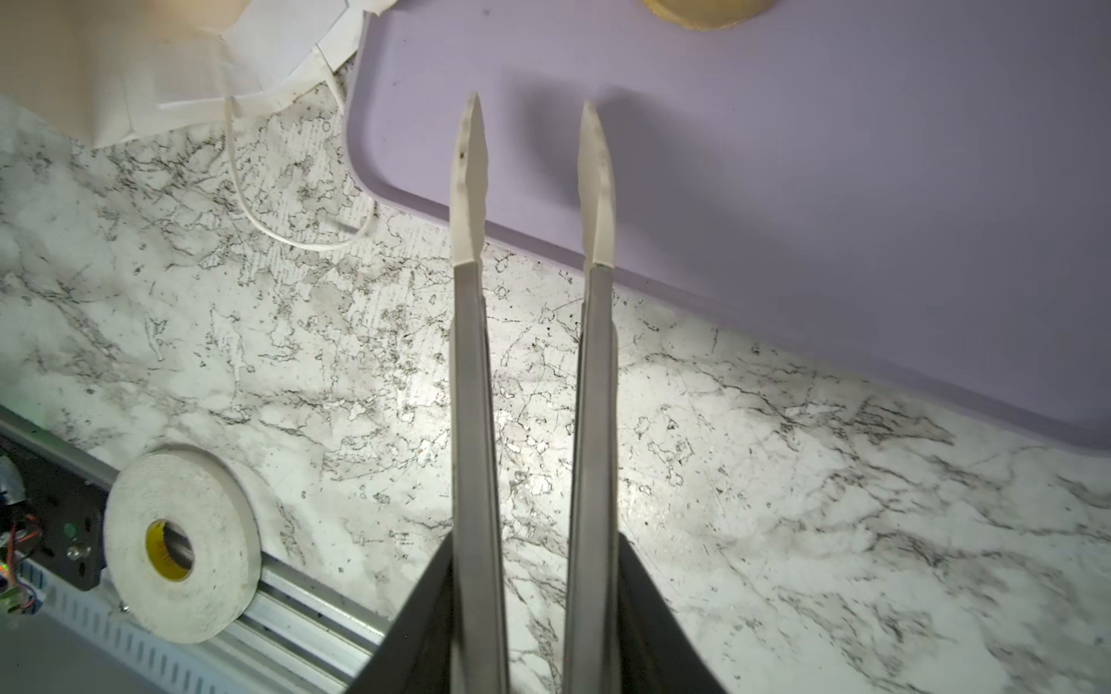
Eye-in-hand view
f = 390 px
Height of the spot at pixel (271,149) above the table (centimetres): 0
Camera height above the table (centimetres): 20
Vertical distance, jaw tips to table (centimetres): 11
